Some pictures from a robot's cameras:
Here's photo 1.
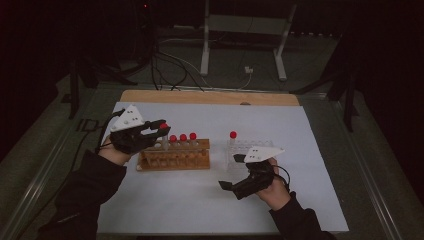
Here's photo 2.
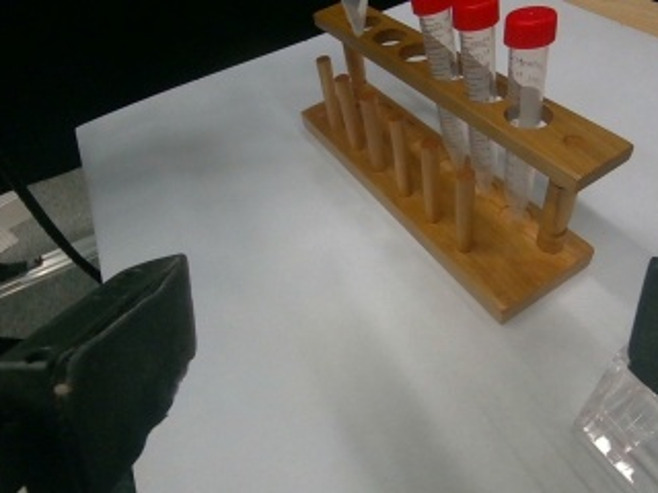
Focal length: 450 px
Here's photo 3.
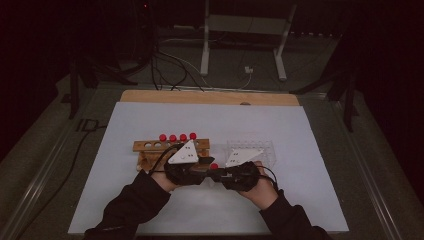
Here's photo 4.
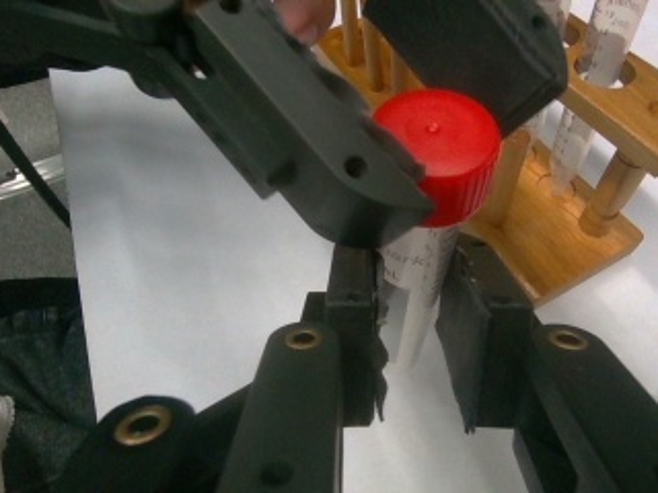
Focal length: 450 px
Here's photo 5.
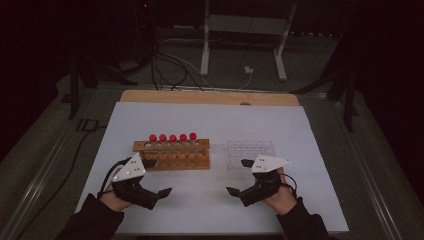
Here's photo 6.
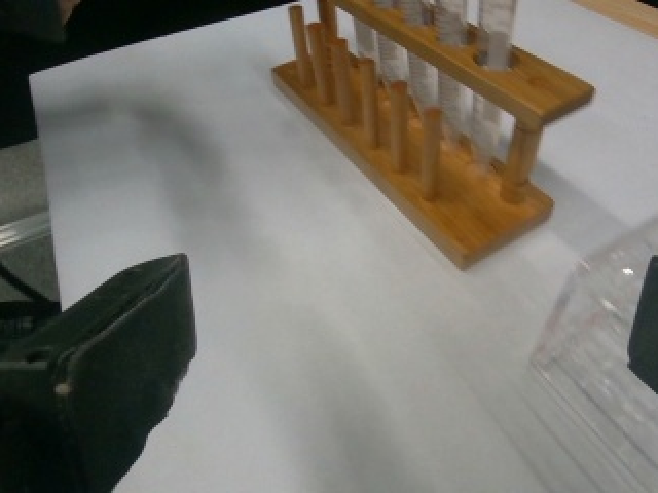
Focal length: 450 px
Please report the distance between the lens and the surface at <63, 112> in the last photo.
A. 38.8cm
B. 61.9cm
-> A
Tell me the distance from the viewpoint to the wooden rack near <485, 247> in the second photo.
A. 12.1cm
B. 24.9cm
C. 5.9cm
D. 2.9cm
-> B
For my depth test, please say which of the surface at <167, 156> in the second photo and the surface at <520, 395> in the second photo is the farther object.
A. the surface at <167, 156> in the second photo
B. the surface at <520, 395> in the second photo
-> A
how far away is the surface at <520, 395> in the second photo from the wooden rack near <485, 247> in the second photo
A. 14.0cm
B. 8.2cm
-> B
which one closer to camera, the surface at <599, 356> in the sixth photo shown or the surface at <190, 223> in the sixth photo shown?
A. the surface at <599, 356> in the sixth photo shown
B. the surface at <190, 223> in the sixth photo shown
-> A
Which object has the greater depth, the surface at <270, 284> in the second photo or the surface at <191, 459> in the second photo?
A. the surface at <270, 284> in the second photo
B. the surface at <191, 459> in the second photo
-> A
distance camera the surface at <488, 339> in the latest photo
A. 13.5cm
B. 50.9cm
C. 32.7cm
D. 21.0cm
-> D
